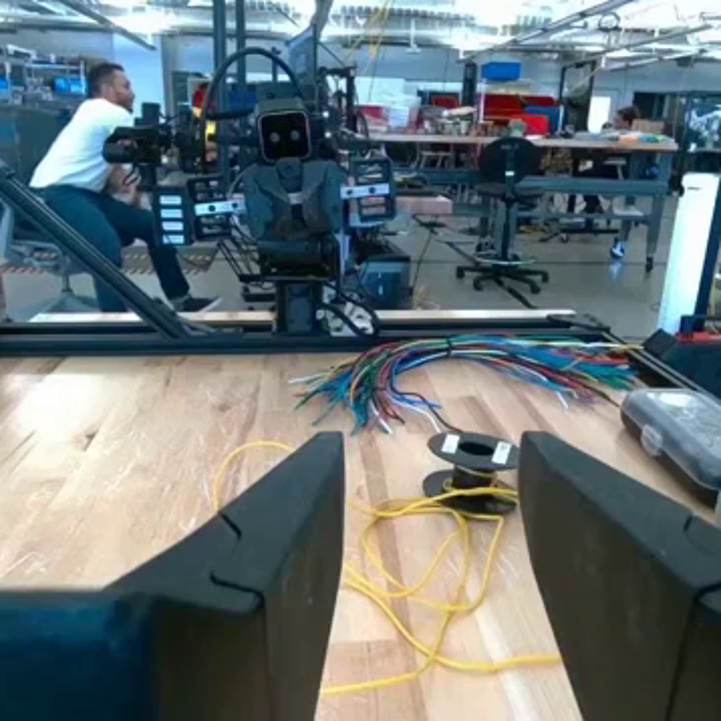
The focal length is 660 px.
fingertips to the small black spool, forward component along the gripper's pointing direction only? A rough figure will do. 304 millimeters.
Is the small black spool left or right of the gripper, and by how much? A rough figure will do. Right: 54 millimeters.
